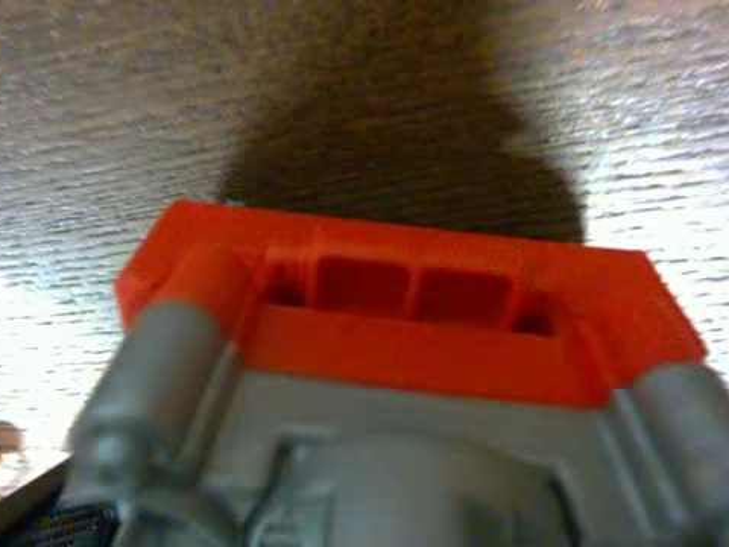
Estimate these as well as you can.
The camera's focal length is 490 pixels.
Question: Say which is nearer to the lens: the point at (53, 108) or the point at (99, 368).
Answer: point at (53, 108)

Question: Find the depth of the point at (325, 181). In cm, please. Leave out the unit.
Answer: 8

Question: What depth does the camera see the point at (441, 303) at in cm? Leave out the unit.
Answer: 7

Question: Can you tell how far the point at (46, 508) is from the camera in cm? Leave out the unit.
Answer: 7

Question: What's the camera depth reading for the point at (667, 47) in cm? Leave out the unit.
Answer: 7

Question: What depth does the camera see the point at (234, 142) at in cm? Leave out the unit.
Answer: 8

